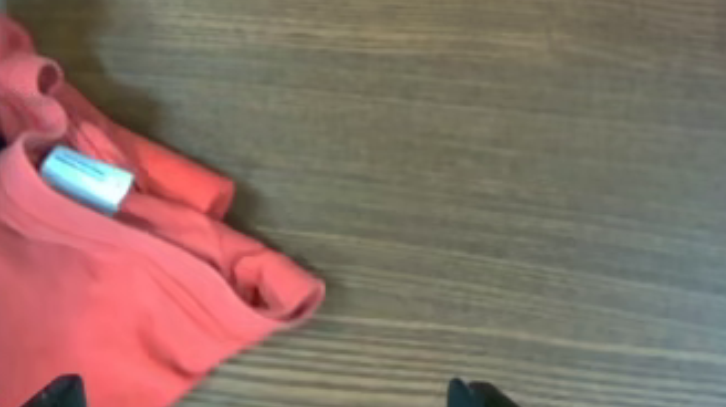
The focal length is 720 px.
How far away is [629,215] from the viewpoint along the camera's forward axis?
0.321 meters

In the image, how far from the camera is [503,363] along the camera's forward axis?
0.318 m

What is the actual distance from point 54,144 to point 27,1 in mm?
90

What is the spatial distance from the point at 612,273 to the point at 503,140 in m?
0.072

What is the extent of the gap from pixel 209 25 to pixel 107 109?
0.062 metres

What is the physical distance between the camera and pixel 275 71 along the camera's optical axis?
12.79 inches

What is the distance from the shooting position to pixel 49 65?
11.42 inches

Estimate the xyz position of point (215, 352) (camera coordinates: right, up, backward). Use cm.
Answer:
(-6.2, -6.2, -30.2)

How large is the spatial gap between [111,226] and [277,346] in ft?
0.293

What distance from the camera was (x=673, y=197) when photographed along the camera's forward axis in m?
0.322

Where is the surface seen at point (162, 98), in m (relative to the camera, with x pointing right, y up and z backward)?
(-0.093, 0.049, -0.324)

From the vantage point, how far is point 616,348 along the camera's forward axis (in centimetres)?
31.8

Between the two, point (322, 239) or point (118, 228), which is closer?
point (118, 228)

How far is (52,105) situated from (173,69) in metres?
0.060

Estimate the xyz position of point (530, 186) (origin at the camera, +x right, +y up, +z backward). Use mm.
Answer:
(71, 8, -322)

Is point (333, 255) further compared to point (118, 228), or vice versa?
point (333, 255)

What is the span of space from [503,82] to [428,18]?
4.4 centimetres

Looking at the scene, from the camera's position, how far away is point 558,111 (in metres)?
0.324

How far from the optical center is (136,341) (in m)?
0.298

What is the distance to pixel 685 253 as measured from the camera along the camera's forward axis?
32.0 cm
